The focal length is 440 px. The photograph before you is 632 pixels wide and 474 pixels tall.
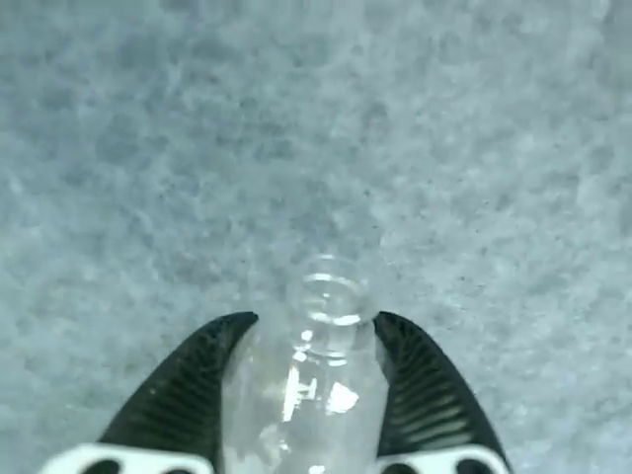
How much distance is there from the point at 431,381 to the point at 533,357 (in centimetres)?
7.1

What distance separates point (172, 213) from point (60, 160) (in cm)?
3.2

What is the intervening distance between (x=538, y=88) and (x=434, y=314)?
7.1 centimetres

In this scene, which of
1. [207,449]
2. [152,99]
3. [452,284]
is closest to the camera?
[207,449]

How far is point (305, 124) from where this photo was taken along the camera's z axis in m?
0.121

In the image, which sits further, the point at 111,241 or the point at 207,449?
the point at 111,241

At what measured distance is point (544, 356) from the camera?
14.7 centimetres

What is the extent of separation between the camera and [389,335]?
11.2 cm

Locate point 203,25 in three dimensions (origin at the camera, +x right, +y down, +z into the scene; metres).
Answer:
(-0.031, -0.053, 0.112)

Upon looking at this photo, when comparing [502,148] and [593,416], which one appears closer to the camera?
[502,148]

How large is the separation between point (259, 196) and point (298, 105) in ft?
0.089

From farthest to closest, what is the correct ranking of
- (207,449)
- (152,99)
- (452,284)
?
1. (452,284)
2. (152,99)
3. (207,449)

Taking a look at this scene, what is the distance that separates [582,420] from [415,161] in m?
0.112

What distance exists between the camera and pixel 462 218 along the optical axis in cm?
13.1

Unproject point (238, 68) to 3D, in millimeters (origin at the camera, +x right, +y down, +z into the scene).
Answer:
(-23, -44, 115)

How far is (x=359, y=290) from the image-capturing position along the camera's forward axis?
127mm

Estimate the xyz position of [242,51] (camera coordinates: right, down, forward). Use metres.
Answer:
(-0.022, -0.047, 0.114)

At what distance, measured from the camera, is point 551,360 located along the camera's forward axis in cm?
14.8

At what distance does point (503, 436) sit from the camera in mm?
158

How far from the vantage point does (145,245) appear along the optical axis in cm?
12.9

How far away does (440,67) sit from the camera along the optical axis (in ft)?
0.386

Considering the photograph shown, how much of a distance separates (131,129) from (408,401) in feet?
0.316

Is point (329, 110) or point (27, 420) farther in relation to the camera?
point (27, 420)
